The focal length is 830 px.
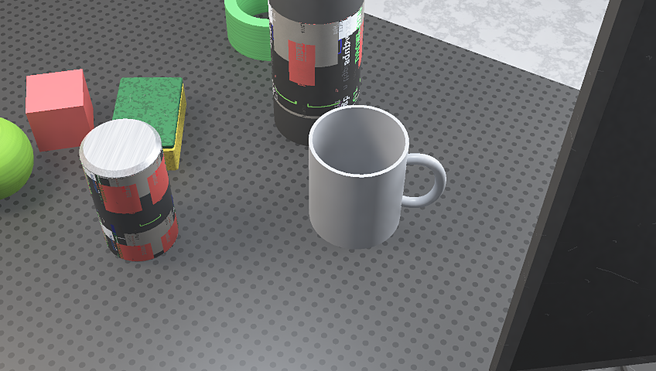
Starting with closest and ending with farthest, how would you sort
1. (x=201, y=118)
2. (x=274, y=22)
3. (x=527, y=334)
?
(x=527, y=334)
(x=274, y=22)
(x=201, y=118)

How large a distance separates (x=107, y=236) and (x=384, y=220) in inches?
9.59

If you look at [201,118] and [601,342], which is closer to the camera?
[601,342]

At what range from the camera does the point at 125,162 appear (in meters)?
0.660

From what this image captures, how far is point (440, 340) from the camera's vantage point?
0.697m

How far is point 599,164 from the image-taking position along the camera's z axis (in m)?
0.368

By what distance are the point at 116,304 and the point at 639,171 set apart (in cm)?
48.3

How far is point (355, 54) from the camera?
2.546ft

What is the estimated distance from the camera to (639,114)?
346 mm

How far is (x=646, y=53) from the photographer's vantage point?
1.051 feet

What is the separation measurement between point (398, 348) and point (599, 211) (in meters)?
0.329

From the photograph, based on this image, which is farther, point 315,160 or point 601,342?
point 315,160

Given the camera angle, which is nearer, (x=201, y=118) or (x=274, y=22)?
(x=274, y=22)

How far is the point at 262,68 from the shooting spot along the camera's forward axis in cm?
92.0

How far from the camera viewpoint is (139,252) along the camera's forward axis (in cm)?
73.1

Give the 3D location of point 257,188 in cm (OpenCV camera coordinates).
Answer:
(-6.9, 0.3, 80.5)

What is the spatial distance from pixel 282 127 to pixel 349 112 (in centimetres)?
12.1

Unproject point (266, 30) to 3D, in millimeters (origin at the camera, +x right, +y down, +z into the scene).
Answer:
(-66, -167, 895)

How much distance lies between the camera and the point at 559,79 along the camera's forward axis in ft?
6.045

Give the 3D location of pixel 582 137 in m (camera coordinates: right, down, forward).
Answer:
(0.109, -0.020, 0.354)

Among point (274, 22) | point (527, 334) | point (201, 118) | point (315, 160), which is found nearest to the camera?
point (527, 334)

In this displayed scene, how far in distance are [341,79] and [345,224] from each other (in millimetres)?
144

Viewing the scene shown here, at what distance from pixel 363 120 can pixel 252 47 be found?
0.225m
